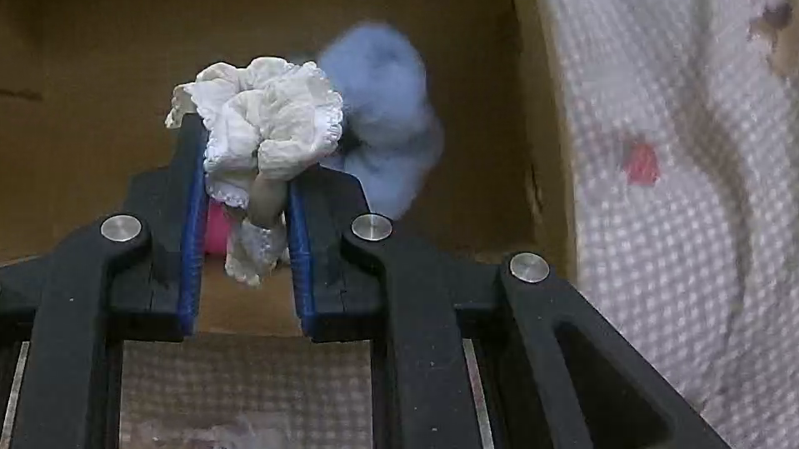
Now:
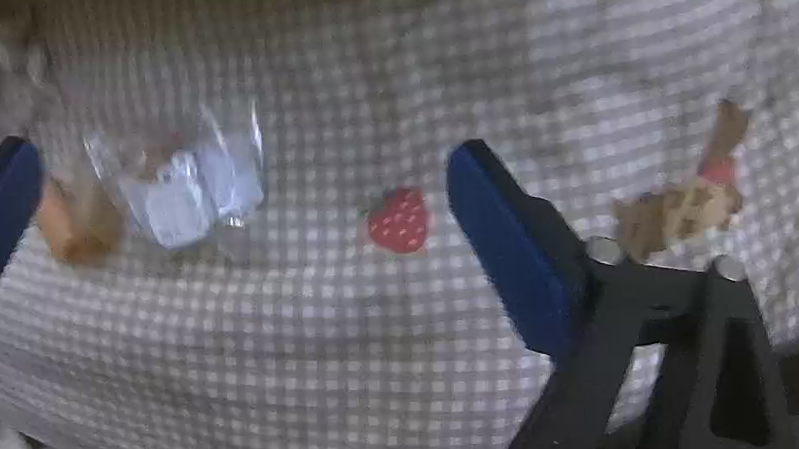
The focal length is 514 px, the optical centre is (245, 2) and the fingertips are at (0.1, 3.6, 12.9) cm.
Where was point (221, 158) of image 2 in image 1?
out of view
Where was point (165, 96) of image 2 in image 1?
[209, 399]
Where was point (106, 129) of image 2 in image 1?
[158, 415]
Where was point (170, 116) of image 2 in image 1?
[213, 414]
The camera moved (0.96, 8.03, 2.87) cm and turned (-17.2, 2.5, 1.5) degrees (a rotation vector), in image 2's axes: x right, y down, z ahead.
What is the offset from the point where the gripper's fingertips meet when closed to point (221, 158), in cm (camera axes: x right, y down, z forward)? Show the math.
Same point in image 1: out of view, so can't triangulate
Estimated depth ≈ 18.1 cm
Right of the camera ≈ -0.9 cm
Down from the camera ≈ 5.7 cm
Offset = (right, down, depth) − fingertips = (-0.9, 5.7, 18.1) − (0.1, 3.6, 12.9) = (-1.0, 2.1, 5.2) cm
Between the fingers? no
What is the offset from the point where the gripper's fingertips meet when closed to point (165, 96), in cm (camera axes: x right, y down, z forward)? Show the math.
Same point in image 1: (209, 399)
Lens distortion: too large to triangulate
Estimated depth ≈ 19.6 cm
Right of the camera = (x − centre x) × depth ÷ focal length = (165 − 245) × 19.6 ÷ 514 = -3.1 cm
Down from the camera = (y − centre y) × depth ÷ focal length = (96 − 2) × 19.6 ÷ 514 = 3.6 cm
Offset = (right, down, depth) − fingertips = (-3.1, 3.6, 19.6) − (0.1, 3.6, 12.9) = (-3.2, 0.0, 6.7) cm
Between the fingers? no
